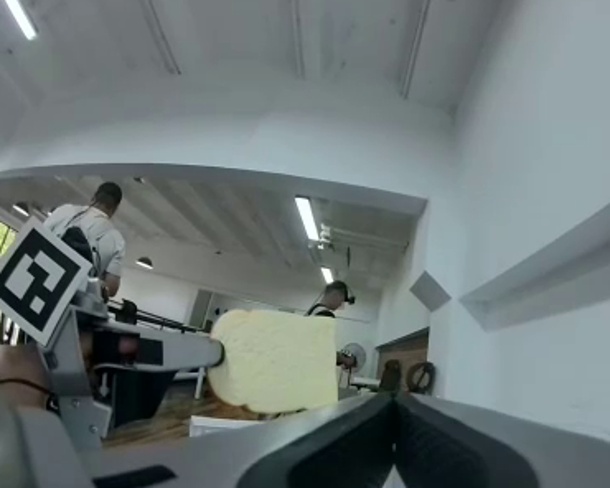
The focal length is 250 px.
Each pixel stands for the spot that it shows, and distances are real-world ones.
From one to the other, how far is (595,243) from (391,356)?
151.98 inches

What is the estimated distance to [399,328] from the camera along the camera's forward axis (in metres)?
2.716

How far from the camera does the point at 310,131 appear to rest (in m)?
1.801

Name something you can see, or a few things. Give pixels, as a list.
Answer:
- toast (269, 360)

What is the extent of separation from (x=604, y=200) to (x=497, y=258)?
49.1cm

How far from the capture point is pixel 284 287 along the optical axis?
19.501ft

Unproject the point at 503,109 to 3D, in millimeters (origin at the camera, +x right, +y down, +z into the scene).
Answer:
(821, -647, 813)

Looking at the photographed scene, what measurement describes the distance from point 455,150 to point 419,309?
53.30 inches

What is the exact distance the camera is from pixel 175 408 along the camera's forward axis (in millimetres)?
2981

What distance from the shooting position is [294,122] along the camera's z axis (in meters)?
1.868

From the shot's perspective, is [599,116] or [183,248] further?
[183,248]

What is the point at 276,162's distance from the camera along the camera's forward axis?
1734 mm

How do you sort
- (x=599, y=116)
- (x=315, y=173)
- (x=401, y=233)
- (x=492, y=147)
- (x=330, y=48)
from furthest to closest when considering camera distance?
1. (x=401, y=233)
2. (x=330, y=48)
3. (x=315, y=173)
4. (x=492, y=147)
5. (x=599, y=116)

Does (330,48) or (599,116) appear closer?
(599,116)

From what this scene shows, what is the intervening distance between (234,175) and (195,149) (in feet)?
1.433

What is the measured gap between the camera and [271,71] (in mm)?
2229

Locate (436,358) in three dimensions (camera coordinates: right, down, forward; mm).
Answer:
(673, 622, 1111)

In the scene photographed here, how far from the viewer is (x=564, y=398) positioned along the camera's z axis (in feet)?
1.171
